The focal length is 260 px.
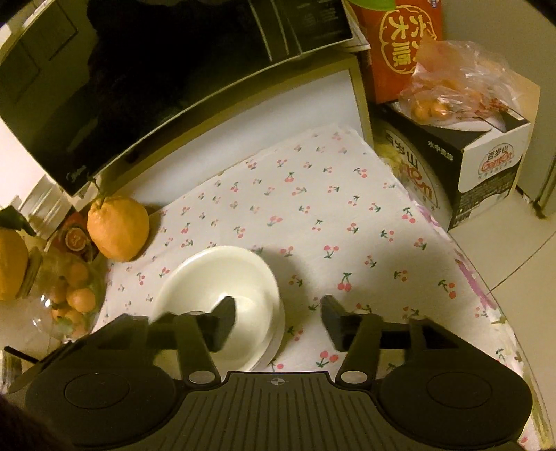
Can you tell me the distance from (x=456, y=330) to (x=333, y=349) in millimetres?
99

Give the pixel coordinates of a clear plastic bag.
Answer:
(452, 83)

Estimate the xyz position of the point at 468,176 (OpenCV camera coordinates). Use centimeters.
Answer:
(35.7, -11.9, 38.3)

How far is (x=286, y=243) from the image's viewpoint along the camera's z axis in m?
0.26

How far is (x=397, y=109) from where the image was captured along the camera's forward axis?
468 mm

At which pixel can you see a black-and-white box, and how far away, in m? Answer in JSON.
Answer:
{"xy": [469, 173], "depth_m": 0.379}

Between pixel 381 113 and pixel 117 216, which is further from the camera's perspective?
pixel 381 113

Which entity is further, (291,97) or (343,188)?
(291,97)

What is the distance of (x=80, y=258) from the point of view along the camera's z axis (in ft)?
1.02

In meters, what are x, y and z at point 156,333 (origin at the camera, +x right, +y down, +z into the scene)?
(-0.043, 0.033, 0.079)

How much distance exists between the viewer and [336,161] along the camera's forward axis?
30.1cm

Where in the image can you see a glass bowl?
[70,295]

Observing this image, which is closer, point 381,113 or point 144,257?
point 144,257

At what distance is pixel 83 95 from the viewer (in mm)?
201

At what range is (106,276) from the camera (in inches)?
13.25

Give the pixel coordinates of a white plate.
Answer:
(275, 342)

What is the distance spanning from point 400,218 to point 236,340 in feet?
0.59

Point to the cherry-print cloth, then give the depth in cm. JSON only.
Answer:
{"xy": [313, 215], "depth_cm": 27.0}

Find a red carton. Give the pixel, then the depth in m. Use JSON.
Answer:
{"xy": [396, 45], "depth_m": 0.372}

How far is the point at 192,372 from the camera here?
0.197 feet

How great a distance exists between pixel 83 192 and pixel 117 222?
0.11m

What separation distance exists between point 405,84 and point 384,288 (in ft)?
1.62

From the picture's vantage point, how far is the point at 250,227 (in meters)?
0.29
